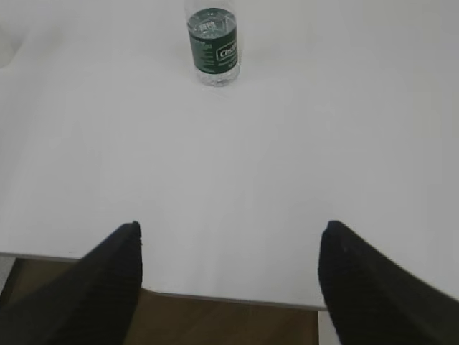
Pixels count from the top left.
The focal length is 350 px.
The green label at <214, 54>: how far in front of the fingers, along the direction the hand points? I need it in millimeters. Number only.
368

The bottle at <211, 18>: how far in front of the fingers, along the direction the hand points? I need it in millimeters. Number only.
355

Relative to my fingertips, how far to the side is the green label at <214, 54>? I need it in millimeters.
left: 10

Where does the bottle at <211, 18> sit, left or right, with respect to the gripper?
left

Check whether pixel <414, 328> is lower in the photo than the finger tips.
yes

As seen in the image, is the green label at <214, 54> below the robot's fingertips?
no

